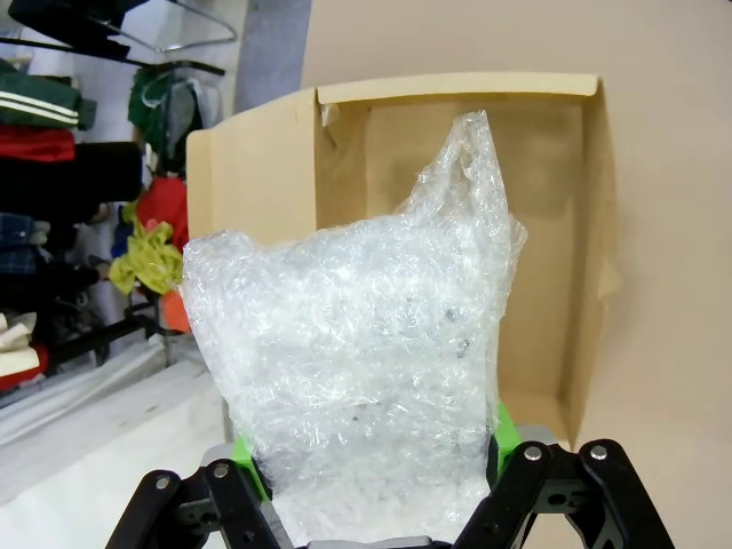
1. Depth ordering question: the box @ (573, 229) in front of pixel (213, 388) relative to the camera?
yes
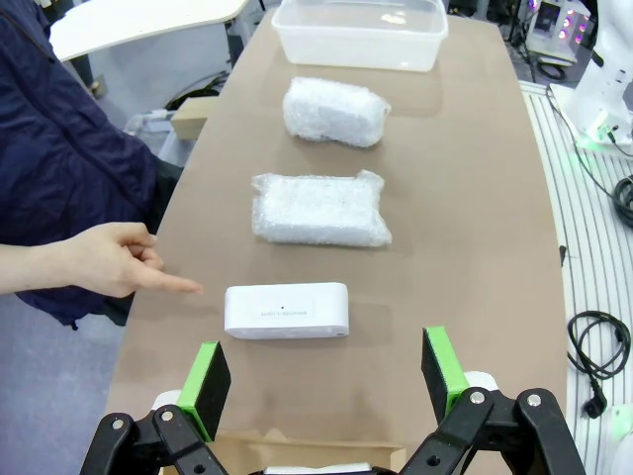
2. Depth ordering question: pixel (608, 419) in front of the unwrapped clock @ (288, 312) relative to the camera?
no
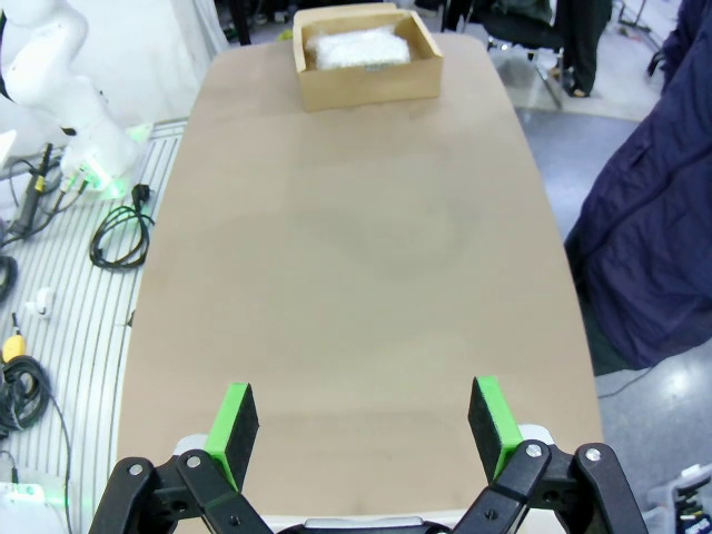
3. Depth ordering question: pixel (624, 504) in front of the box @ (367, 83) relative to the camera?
yes
